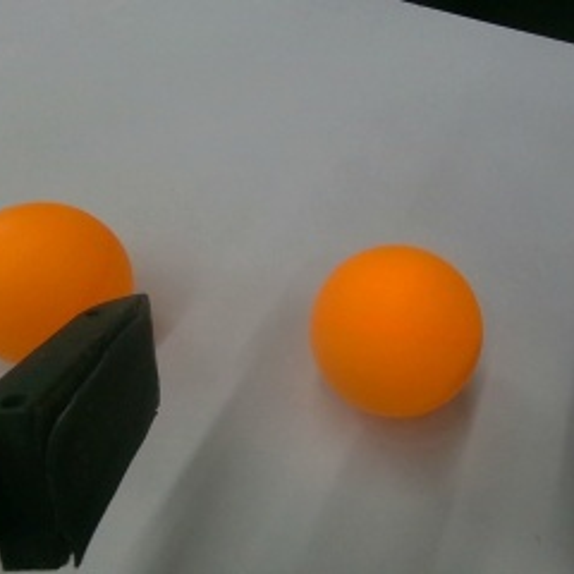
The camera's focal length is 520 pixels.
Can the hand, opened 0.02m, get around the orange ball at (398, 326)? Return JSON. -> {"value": false}
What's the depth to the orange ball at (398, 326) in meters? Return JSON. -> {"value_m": 0.106}
